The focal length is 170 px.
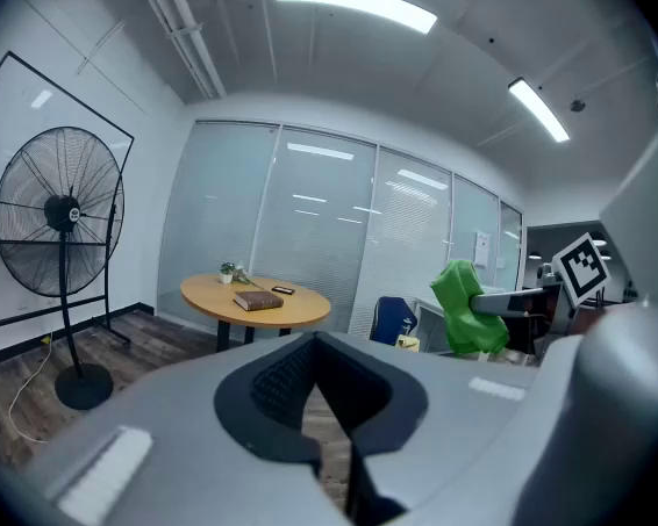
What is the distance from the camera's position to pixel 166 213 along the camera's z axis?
1392mm

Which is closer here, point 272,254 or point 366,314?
point 272,254

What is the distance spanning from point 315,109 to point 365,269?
191.5 centimetres

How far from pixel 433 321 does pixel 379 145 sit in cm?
220.1

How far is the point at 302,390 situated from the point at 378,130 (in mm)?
2403

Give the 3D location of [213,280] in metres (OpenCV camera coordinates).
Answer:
(-0.805, 0.134, 1.085)

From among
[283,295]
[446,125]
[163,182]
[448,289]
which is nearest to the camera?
[448,289]

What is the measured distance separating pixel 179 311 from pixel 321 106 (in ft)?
9.312

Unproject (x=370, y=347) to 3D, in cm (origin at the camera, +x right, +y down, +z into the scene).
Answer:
(2.3, 4.7, 9.2)

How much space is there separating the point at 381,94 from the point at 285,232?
2.256 meters

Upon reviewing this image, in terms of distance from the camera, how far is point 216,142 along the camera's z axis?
1.432 m

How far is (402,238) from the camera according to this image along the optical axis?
1.862m

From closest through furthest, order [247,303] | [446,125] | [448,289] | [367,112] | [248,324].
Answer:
[448,289], [248,324], [247,303], [367,112], [446,125]

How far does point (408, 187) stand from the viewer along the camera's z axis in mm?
1845

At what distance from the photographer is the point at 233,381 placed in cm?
5.6

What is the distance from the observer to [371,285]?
1826 mm

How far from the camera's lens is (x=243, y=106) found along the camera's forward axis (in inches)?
56.44

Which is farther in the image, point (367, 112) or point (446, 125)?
point (446, 125)

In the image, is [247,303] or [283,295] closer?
[247,303]

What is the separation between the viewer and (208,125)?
138.9 cm

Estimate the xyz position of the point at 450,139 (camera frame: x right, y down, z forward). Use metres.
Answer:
(1.802, -1.739, 1.929)

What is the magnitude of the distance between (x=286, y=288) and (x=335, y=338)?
127.9 cm

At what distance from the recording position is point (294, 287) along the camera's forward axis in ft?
4.839
